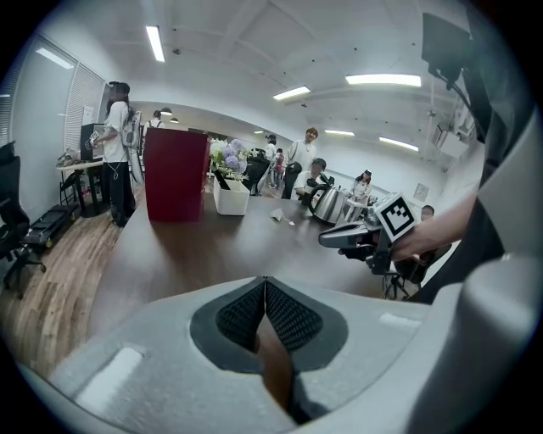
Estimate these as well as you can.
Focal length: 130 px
The straight-line distance between the surface at (187, 156) and the surface at (243, 114) is 4.56 m.
Along the camera's viewing axis, the surface at (187, 156) is 0.30 m out.
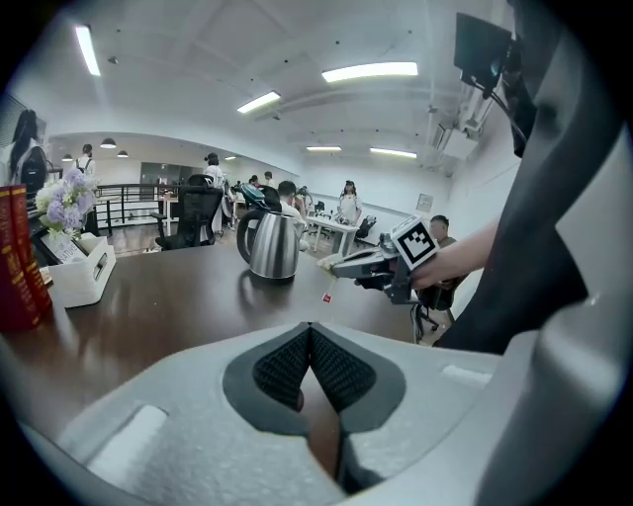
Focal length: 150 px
The straight-line distance between the surface at (228, 171) and the surface at (215, 303) is 5.29 m.
Along the camera's viewing axis, the surface at (344, 295) is 0.46 m out.
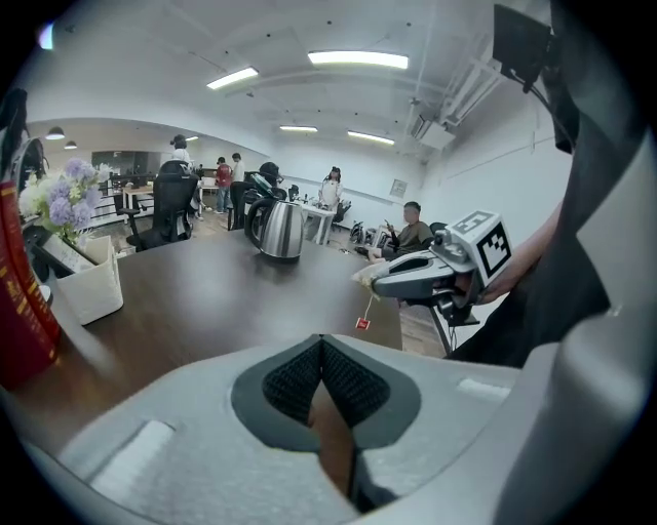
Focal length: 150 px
The straight-line distance between the surface at (244, 139) and the surface at (383, 213) is 5.07 m.
Along the camera's viewing axis, the surface at (346, 264) is 0.67 m out.
